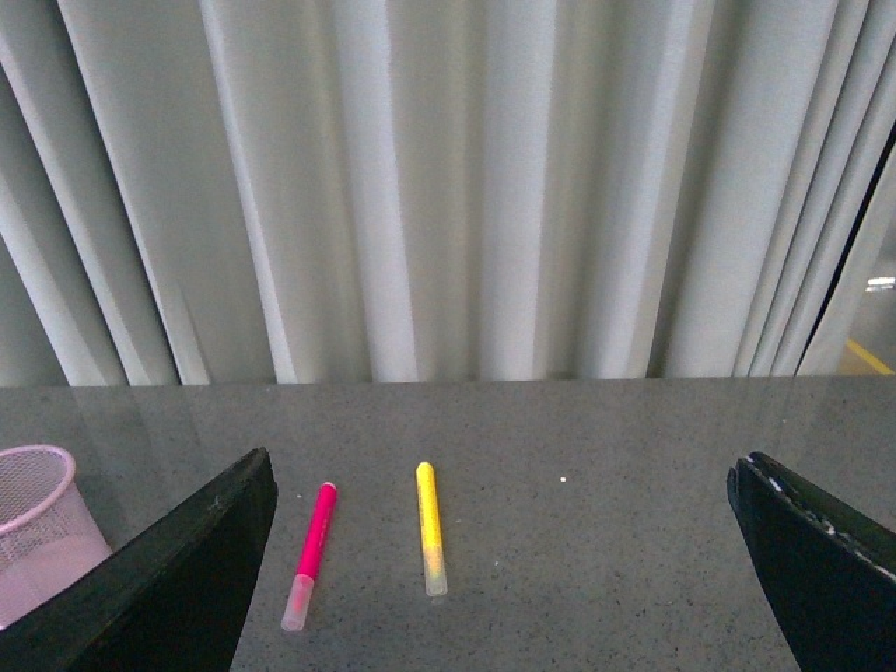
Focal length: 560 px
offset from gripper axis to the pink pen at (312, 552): 11.3 cm left / 28.4 cm down
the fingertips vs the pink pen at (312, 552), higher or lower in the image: higher
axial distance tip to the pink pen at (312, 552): 21.4 cm
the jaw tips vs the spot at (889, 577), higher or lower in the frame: higher
